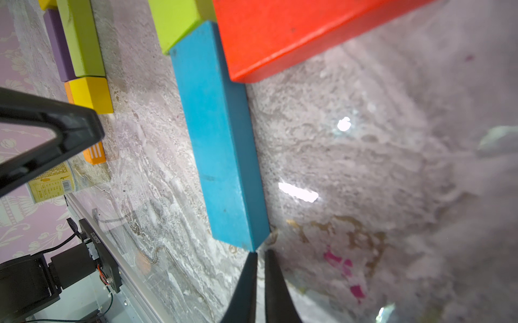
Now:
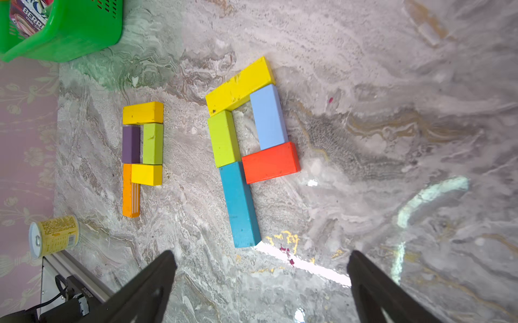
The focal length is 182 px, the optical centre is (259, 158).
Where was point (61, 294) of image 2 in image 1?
[75, 235]
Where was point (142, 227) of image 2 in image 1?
[113, 177]
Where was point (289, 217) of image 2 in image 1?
[365, 182]
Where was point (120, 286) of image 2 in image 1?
[116, 241]
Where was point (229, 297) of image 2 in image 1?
[223, 298]
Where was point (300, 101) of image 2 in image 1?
out of view
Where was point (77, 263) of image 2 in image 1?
[84, 209]
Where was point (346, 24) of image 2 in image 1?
out of view
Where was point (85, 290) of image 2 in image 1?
[93, 235]
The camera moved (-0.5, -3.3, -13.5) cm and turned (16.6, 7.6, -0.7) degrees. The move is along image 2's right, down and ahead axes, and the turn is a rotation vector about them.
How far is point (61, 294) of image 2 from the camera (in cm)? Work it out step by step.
Match in image 1: (75, 235)
Lens distortion: small, but non-square pixels can throw off triangulation
Depth ≈ 43.9 cm
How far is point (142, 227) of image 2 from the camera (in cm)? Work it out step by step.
Match in image 1: (113, 177)
Lens distortion: small
Corrected for the turn = (113, 177) rotated by (-16.6, -7.6, 0.7) degrees = (52, 238)
Disparity in x = 52 − 142 = -90 px
Pixels from centre = 52 − 259 = -207 px
Depth = (focal length × move right − pixels from centre × move ahead) ÷ disparity = (182 × (-0.5) − (-207) × (-13.5)) ÷ (-90) = (-91 − 2794.5) ÷ (-90) = -2885.5 ÷ (-90) = 32.1 cm
